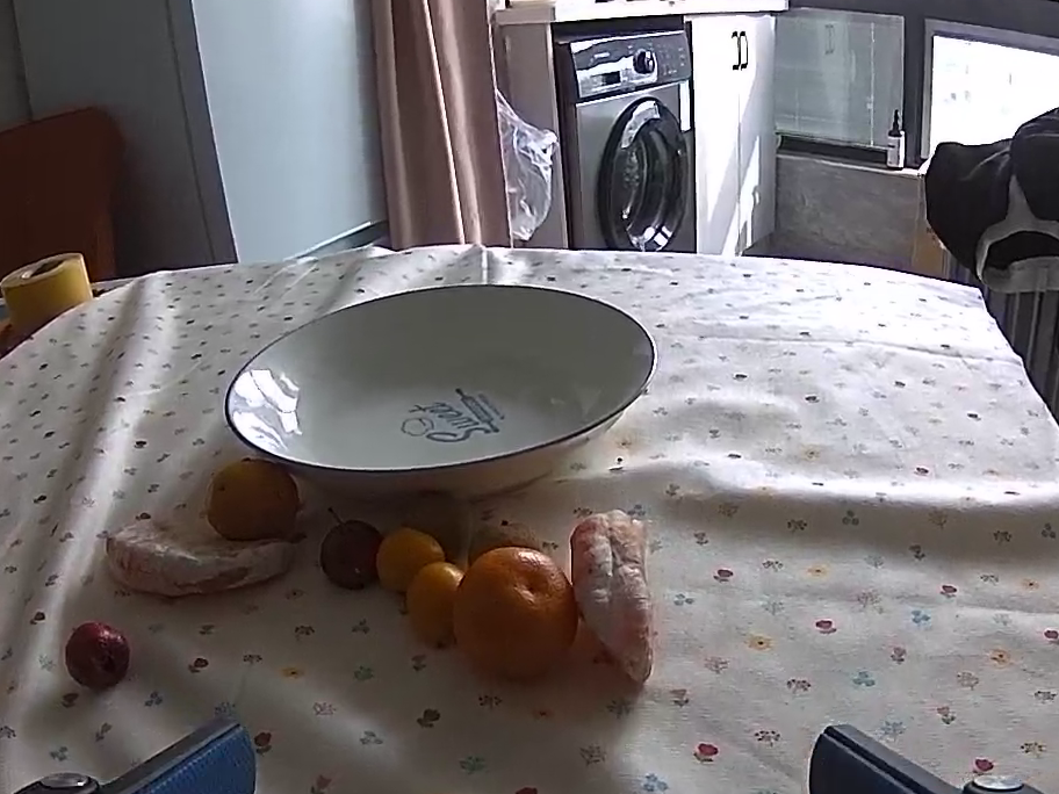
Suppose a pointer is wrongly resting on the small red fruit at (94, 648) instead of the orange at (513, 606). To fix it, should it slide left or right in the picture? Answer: right
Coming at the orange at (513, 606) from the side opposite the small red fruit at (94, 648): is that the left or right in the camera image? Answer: right
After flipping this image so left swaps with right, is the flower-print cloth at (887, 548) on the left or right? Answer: left
